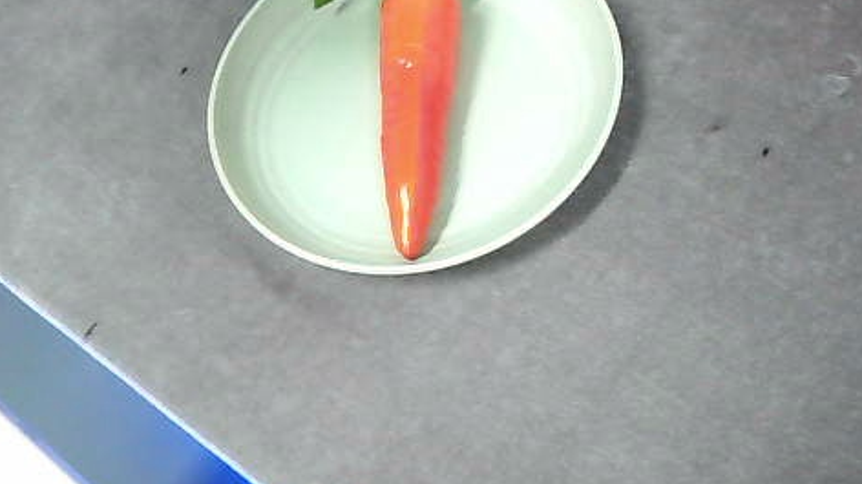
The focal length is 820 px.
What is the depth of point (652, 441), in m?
0.34
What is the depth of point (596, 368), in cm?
35.3
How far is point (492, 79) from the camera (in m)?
0.41
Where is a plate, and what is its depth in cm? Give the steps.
Position in the image: (293, 112)
Edges: (209, 111), (621, 88)
Size in pixels = √((621 − 209)² + (111 − 88)²) = 413 px
Physical size ≈ 20.2 cm
Depth = focal length × physical size ÷ size in pixels = 820 × 20.2 ÷ 413 = 40.1 cm
